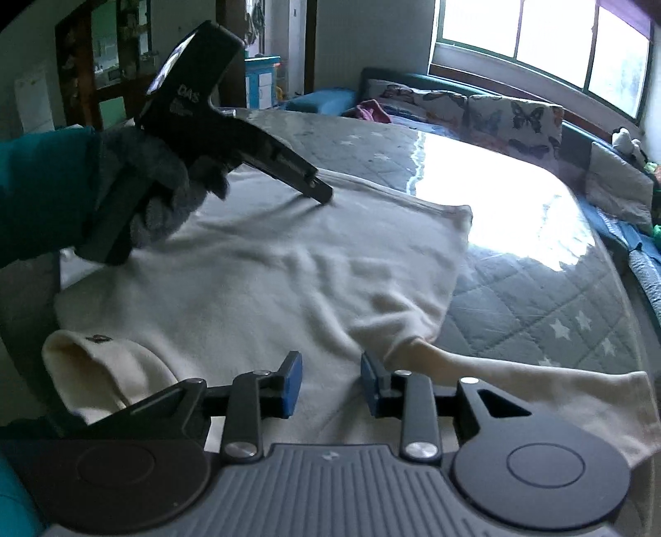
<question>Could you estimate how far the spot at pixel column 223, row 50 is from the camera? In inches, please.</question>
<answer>5.8 inches</answer>
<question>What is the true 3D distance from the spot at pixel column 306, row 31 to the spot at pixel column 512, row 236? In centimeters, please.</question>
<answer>221.6 centimeters</answer>
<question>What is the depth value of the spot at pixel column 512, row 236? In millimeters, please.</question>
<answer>303 millimeters</answer>
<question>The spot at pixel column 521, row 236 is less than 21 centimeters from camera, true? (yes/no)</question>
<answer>no</answer>
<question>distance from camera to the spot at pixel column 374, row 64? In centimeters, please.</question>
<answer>164.9 centimeters</answer>
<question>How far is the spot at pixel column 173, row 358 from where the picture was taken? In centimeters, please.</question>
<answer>16.9 centimeters</answer>
